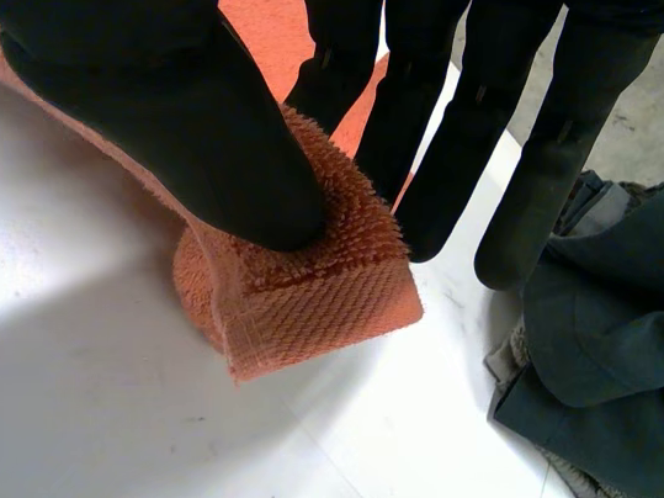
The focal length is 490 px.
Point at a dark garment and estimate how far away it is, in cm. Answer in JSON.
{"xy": [630, 340], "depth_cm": 22.2}
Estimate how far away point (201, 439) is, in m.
0.17
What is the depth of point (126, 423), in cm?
16.0
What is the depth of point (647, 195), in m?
0.30
